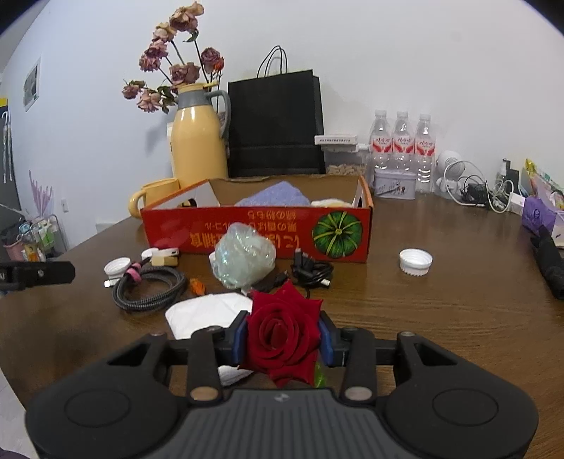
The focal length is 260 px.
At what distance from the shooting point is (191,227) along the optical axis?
0.34 meters

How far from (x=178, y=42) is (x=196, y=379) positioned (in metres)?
1.06

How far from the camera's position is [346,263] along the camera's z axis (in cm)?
31.5

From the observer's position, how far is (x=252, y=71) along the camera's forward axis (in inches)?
26.23

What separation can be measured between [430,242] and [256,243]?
272 millimetres

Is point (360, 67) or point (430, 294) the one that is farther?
point (360, 67)

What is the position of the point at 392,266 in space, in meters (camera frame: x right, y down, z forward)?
(0.134, 0.015, 0.302)

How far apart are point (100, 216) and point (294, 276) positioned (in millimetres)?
1341

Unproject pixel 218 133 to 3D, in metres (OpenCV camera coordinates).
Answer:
(-0.157, -0.296, 0.581)

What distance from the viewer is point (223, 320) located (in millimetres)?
214

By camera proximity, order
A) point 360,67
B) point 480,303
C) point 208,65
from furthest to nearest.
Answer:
1. point 360,67
2. point 208,65
3. point 480,303

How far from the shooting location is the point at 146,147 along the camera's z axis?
2.934 ft

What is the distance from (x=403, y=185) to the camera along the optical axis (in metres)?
0.58

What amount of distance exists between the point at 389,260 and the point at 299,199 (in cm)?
19.4

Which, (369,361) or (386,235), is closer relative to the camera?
(369,361)

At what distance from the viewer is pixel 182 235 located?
352mm

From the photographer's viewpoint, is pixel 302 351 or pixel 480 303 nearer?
pixel 302 351

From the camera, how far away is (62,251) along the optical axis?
1411 mm

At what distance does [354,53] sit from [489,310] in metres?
0.72

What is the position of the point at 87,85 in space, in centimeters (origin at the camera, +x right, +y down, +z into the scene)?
(-97.9, -84.7, 82.7)

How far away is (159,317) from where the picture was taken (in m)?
0.24

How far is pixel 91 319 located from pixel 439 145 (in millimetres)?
858

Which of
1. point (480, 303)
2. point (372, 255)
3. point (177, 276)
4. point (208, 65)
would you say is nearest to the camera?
point (480, 303)
